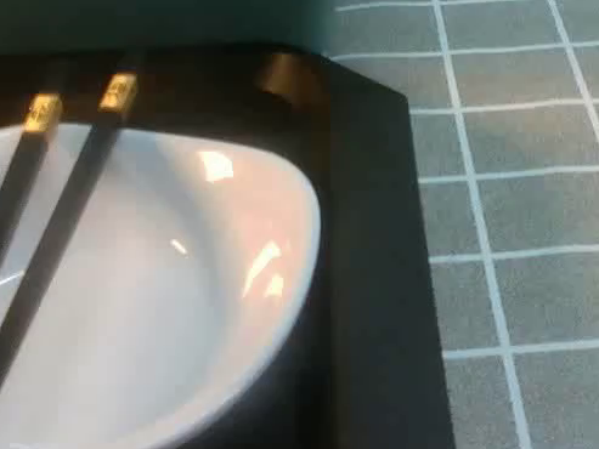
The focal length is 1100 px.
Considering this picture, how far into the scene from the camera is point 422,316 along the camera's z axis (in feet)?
0.91

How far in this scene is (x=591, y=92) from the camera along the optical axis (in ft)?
1.30

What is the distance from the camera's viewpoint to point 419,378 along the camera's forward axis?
0.26 metres

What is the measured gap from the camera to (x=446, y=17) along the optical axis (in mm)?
445

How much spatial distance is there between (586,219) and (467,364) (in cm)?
7.2

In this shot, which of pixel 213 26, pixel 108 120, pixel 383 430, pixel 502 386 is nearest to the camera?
pixel 383 430

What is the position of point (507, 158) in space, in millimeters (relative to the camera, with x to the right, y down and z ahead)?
(71, -23, 372)

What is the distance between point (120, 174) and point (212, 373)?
0.08 m

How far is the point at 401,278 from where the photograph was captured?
11.34 inches

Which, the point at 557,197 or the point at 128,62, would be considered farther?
the point at 128,62

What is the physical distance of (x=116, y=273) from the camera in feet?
1.07

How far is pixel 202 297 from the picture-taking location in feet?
1.04

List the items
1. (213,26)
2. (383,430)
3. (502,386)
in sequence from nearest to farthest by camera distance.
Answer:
(383,430) → (502,386) → (213,26)

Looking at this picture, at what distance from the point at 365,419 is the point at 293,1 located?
193mm

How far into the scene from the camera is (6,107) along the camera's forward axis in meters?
0.41

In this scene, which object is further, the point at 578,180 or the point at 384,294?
the point at 578,180

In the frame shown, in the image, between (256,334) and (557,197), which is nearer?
(256,334)

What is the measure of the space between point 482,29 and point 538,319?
162 mm

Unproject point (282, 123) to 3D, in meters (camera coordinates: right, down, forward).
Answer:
(-0.006, -0.036, 0.389)

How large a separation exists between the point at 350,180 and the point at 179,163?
0.05 metres

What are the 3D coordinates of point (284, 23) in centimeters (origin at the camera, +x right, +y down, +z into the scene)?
(-0.5, -7.5, 41.2)

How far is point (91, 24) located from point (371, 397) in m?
0.21

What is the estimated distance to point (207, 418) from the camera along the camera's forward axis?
25.5 centimetres
